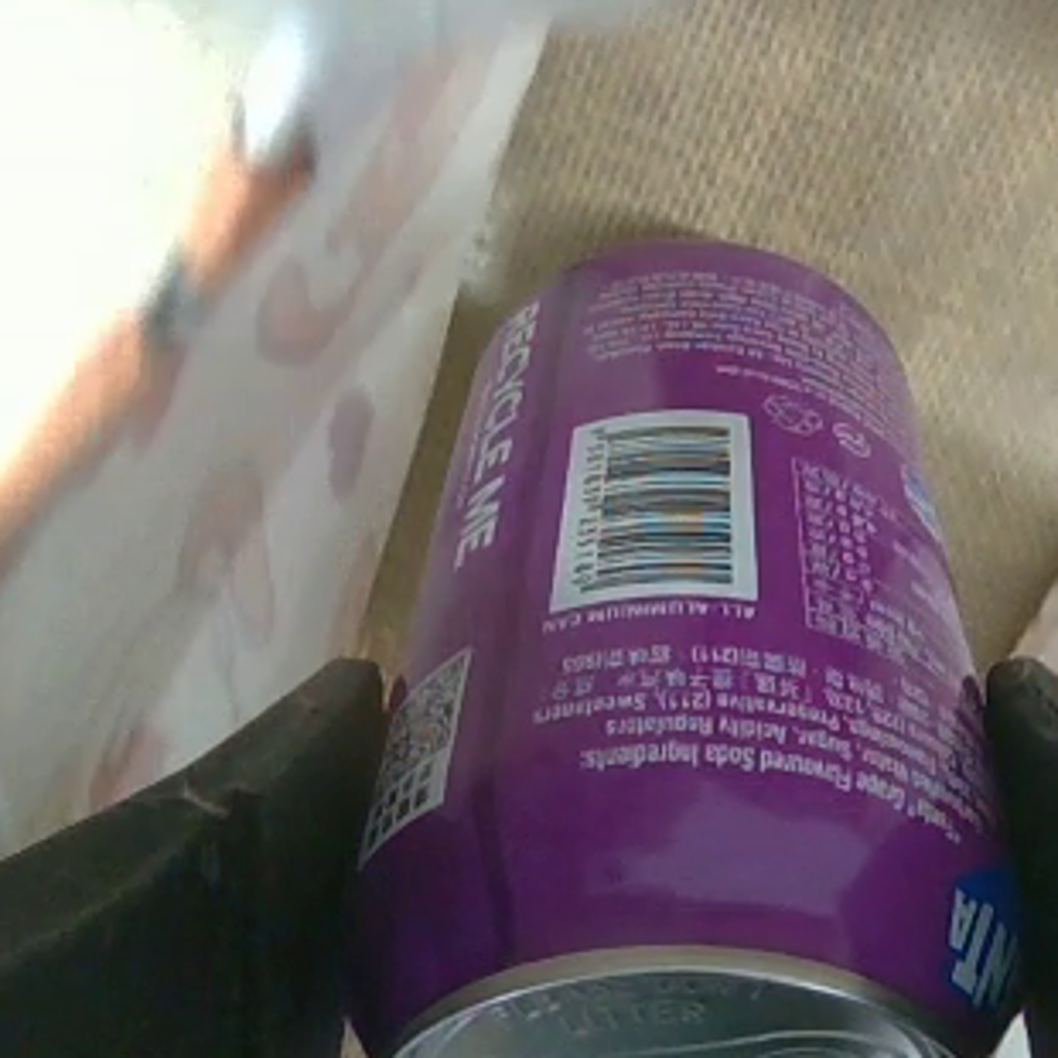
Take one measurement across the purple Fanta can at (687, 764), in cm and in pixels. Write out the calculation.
True size: about 5.6 cm
Opposite edges: (383, 764), (988, 764)
Size in pixels = 988 - 383 = 605 px
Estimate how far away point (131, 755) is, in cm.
14.5
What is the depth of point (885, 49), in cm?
19.4
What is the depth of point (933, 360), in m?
0.223
